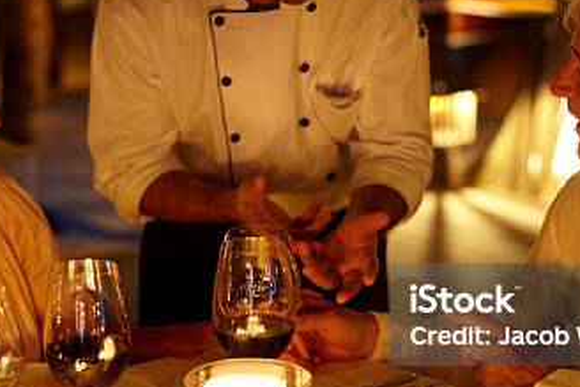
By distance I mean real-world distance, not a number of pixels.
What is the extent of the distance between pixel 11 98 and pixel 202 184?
3508 mm

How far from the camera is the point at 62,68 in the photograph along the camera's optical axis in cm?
1008

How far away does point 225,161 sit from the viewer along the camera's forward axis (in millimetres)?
2912

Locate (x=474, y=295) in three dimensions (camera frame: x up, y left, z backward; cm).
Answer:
(-19, -35, -247)

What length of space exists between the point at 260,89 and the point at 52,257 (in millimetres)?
792

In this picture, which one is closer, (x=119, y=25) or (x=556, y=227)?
(x=556, y=227)

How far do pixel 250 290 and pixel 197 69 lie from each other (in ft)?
4.17

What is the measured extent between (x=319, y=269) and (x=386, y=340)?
0.24 meters

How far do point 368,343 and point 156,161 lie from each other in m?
0.95

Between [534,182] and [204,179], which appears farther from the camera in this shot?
[534,182]

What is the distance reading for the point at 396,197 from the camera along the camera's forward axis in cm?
278

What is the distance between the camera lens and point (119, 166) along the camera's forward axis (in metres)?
2.83

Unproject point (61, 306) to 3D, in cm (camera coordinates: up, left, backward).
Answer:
(-13, 27, -154)

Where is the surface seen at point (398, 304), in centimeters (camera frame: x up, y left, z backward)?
(-27, -27, -322)

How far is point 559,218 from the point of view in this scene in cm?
226

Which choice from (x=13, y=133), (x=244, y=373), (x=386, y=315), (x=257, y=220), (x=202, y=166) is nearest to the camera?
(x=244, y=373)

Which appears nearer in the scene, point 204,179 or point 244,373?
point 244,373

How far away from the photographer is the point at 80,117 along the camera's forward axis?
8510 millimetres

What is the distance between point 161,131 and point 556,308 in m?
1.01

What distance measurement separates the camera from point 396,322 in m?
2.06

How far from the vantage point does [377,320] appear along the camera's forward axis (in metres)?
2.04

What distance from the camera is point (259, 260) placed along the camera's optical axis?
169 centimetres

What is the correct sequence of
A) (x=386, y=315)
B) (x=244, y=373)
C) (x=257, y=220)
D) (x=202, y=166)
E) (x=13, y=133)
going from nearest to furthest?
(x=244, y=373), (x=386, y=315), (x=257, y=220), (x=202, y=166), (x=13, y=133)
